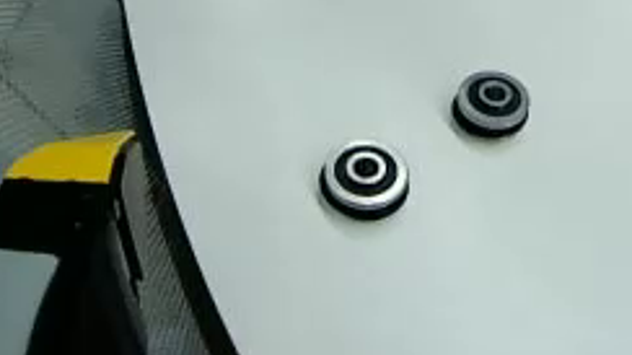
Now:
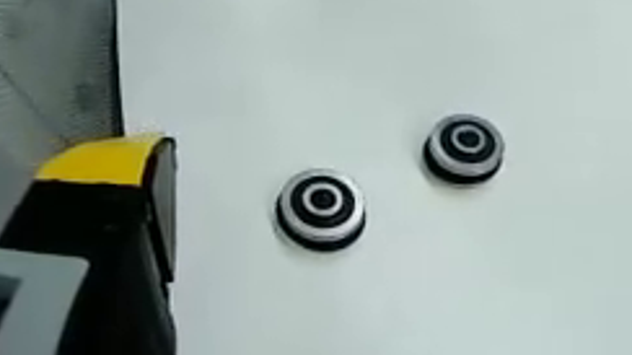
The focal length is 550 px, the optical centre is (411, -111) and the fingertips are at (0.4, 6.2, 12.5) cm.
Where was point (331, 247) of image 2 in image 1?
[377, 215]
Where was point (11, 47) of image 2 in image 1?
[25, 61]
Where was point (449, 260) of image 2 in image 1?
[492, 214]
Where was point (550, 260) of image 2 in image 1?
[588, 204]
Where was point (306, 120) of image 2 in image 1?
[324, 96]
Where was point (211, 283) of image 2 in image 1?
[262, 261]
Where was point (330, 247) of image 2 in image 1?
[375, 215]
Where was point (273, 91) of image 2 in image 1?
[292, 70]
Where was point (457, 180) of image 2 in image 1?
[487, 134]
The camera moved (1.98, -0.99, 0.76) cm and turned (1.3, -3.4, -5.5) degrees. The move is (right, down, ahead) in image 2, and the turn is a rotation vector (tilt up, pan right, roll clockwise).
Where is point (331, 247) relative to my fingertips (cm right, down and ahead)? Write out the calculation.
In image 1: (377, 215)
Lens distortion: too large to triangulate
Estimated depth ≈ 22.2 cm
Right of the camera ≈ -3.9 cm
Down from the camera ≈ 17.3 cm
From the fingertips = (right, down, depth) - fingertips = (-3.9, 17.3, 22.2) - (0.4, 6.2, 12.5) = (-4.3, 11.1, 9.7) cm
Is that point where the fingertips would close? no
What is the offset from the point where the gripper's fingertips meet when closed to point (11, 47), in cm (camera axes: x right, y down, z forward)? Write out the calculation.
In image 1: (25, 61)
Lens distortion: too large to triangulate
Estimated depth ≈ 24.0 cm
Right of the camera ≈ -22.6 cm
Down from the camera ≈ 9.0 cm
From the fingertips = (right, down, depth) - fingertips = (-22.6, 9.0, 24.0) - (0.4, 6.2, 12.5) = (-23.0, 2.8, 11.5) cm
Is that point where the fingertips would close? no
